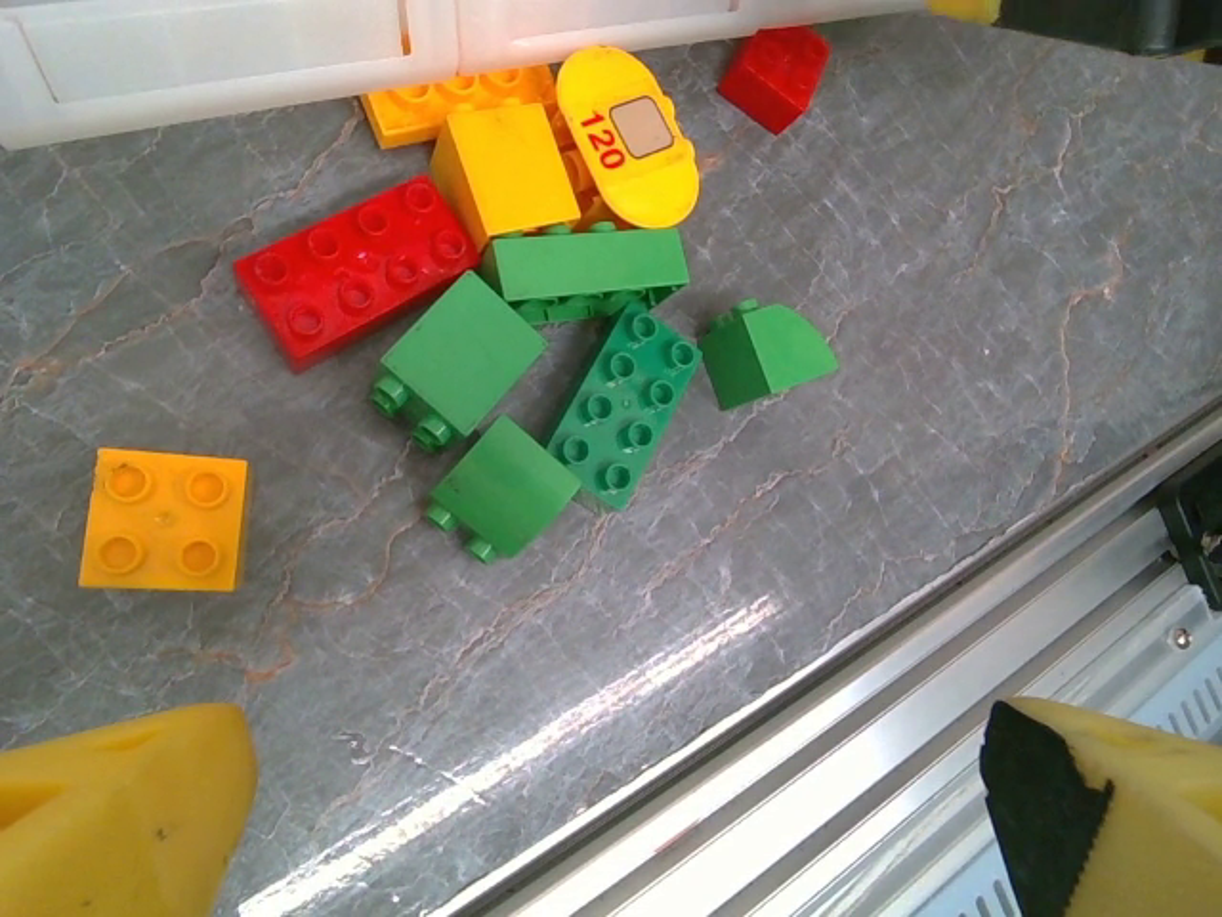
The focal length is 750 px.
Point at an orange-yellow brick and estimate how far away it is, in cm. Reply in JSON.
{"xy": [167, 514], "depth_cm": 17.3}
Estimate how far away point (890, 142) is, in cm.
33.1
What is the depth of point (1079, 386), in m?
0.358
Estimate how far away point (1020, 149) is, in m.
0.364
